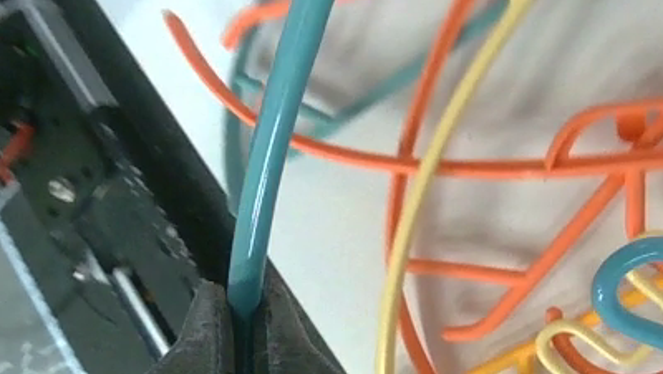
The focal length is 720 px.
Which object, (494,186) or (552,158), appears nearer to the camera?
(552,158)

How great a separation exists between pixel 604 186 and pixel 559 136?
0.093ft

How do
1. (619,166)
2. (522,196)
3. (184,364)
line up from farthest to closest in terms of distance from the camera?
1. (522,196)
2. (619,166)
3. (184,364)

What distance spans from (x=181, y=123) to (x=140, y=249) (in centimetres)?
8.0

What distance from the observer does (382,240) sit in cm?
35.1

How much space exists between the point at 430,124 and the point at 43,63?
9.85 inches

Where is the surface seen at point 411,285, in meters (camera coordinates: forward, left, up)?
(0.345, -0.037, -0.047)

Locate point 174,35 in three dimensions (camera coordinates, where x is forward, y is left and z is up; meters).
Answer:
(0.367, 0.082, 0.079)

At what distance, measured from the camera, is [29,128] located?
0.440 meters

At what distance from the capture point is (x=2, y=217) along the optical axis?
465 millimetres

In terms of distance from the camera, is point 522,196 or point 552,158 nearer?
point 552,158

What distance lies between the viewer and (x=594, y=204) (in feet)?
0.981

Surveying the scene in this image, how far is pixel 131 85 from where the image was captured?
424 millimetres

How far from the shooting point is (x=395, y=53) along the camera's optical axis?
0.342m

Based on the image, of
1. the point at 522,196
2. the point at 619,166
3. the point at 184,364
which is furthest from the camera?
the point at 522,196

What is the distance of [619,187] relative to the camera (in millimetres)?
296

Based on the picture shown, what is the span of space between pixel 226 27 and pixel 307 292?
14.8 cm

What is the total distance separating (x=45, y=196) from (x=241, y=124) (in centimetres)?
15.4

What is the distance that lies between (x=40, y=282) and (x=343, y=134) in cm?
23.7

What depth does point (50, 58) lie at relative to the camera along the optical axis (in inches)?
17.10

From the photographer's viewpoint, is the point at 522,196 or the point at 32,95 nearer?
the point at 522,196

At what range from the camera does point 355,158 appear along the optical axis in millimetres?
324

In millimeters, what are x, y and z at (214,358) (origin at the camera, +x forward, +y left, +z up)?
(99, 17, -24)
